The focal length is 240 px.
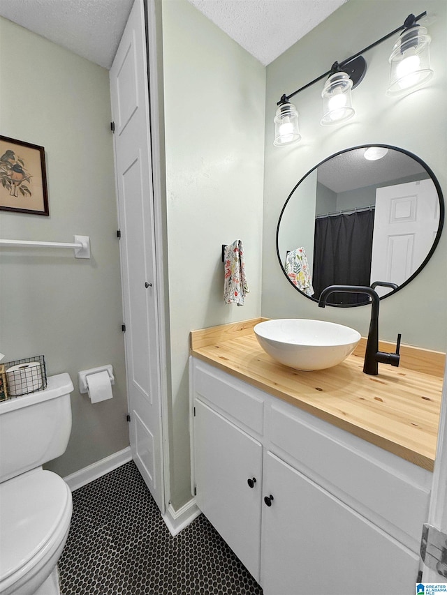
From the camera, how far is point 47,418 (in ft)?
3.84

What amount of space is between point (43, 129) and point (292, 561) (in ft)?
7.28

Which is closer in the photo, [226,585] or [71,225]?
[226,585]

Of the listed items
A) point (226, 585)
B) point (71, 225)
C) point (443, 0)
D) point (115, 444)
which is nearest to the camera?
point (443, 0)

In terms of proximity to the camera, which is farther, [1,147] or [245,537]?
[1,147]

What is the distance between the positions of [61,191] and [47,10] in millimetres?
779

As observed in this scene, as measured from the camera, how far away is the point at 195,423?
1.23 m

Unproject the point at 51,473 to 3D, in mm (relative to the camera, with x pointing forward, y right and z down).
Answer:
(1071, -771, 788)

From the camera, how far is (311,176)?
1.28m

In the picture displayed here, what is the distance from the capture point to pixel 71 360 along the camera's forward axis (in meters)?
1.46

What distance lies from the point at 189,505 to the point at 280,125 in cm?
211

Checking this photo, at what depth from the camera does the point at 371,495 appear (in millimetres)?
594

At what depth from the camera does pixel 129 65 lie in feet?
3.89

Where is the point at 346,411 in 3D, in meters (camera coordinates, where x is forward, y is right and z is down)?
(0.68, 0.35, 0.32)

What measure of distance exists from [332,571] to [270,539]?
25cm

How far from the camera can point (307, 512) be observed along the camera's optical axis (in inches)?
29.3

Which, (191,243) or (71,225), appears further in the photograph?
(71,225)

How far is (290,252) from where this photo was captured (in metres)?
1.40

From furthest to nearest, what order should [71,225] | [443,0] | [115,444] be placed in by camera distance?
[115,444]
[71,225]
[443,0]

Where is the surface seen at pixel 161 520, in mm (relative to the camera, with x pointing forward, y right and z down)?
(1286, -332, 1197)

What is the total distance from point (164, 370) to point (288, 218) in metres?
1.09

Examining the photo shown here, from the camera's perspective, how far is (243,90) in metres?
1.33

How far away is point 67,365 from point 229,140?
160 cm
